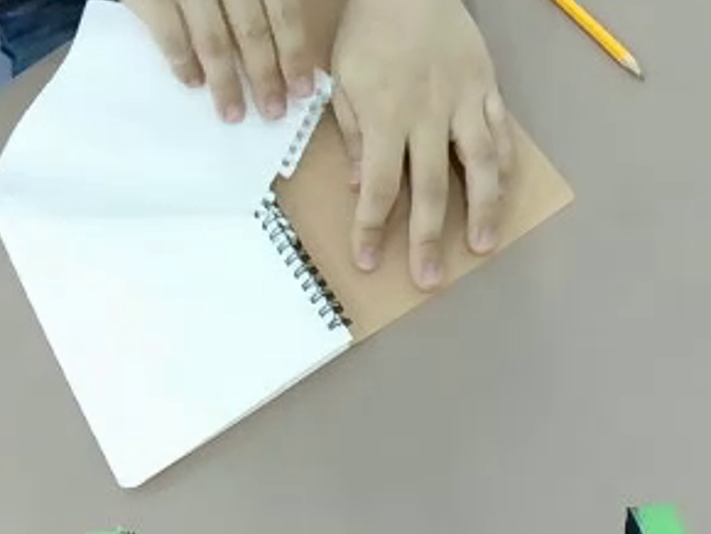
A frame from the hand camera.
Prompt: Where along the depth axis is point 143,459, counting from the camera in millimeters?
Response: Roughly 447 mm.

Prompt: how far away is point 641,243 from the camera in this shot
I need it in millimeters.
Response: Its depth is about 437 mm.

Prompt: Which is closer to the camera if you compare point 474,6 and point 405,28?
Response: Point 405,28 is closer.

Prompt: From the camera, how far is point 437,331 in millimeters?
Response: 443 mm from the camera.

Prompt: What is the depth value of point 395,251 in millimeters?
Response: The depth is 458 mm.

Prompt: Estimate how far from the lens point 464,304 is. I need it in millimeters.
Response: Roughly 444 mm from the viewpoint.

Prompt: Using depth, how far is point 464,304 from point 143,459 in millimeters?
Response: ~184 mm

